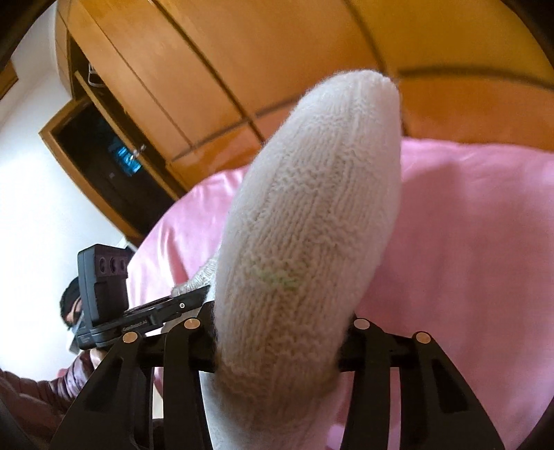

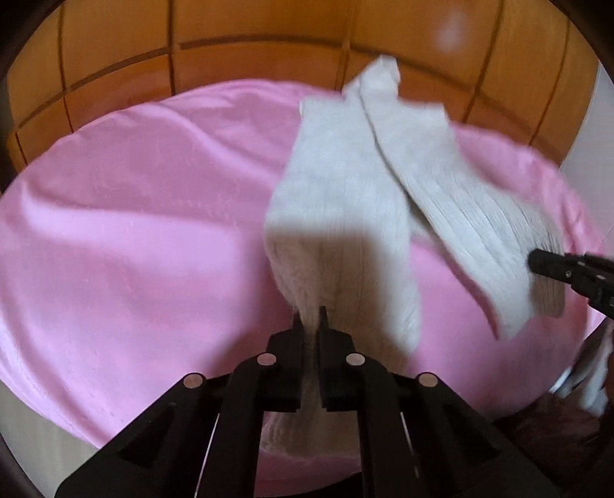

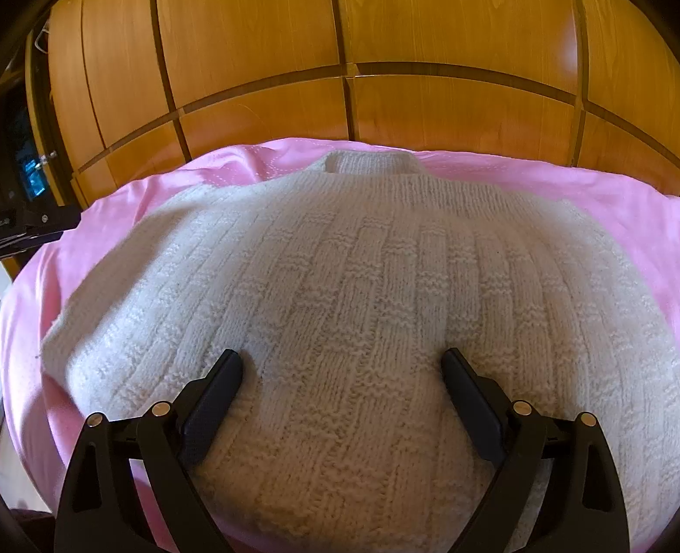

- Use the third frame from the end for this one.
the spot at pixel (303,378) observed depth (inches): 2.8
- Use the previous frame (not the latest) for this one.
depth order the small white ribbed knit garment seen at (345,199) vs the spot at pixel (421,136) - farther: spot at pixel (421,136)
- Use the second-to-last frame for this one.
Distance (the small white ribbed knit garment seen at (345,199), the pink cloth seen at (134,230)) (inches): 7.6
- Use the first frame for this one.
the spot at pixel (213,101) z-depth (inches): 21.8
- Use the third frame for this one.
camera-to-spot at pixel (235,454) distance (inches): 3.1
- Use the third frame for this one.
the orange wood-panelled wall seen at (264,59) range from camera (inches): 13.0
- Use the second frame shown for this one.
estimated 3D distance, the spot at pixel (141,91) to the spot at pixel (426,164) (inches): 25.5
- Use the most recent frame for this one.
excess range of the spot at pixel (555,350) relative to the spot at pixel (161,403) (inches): 0.9
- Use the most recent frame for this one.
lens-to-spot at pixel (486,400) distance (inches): 2.8
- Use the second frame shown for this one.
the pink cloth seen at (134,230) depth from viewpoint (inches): 6.8
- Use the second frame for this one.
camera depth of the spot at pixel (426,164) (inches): 8.8
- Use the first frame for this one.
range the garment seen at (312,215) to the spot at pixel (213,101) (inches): 25.5
